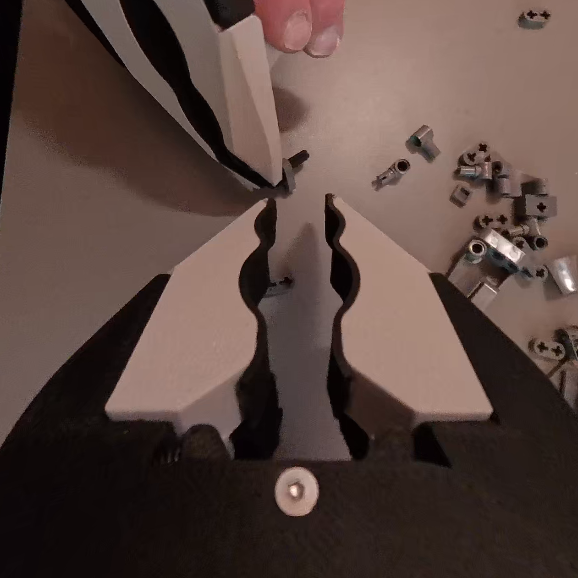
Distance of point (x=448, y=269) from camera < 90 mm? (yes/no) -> No
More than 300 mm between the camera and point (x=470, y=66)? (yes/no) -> No
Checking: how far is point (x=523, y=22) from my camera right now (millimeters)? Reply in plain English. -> From where the picture was taken, point (x=523, y=22) is about 168 mm away.
